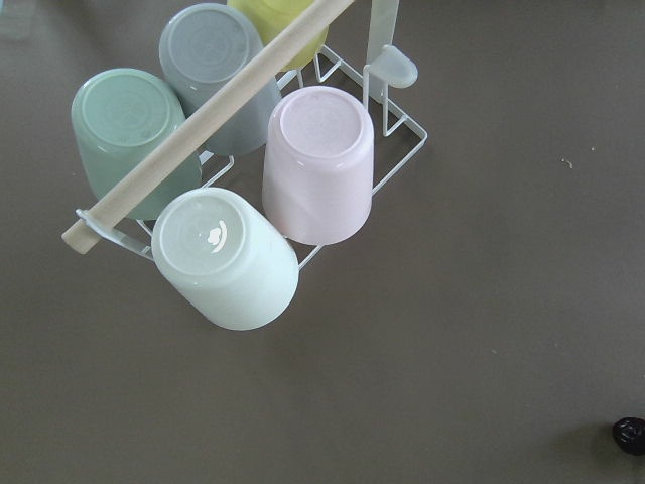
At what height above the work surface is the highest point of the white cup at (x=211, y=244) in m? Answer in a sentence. The top of the white cup at (x=211, y=244) is 0.163 metres above the work surface.
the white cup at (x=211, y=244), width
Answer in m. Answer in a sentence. The physical width of the white cup at (x=211, y=244) comes out to 0.056 metres.
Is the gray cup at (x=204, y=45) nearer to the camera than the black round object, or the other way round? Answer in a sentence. Looking at the black round object and the gray cup at (x=204, y=45), what sits nearer the lens is the gray cup.
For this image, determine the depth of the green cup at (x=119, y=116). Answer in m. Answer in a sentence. In camera coordinates, the green cup at (x=119, y=116) has a depth of 0.243 metres.
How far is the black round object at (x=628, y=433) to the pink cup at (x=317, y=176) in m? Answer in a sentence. A straight line from the black round object at (x=628, y=433) to the pink cup at (x=317, y=176) would be 0.318 metres long.
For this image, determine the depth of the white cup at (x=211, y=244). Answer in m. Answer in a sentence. The camera's distance to the white cup at (x=211, y=244) comes out to 0.229 metres.
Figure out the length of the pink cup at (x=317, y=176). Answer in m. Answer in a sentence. Based on the photo, the length of the pink cup at (x=317, y=176) is estimated at 0.095 metres.
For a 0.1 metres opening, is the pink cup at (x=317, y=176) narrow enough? yes
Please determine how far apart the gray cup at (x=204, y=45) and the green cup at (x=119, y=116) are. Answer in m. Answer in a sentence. distance from the gray cup at (x=204, y=45) to the green cup at (x=119, y=116) is roughly 0.059 metres
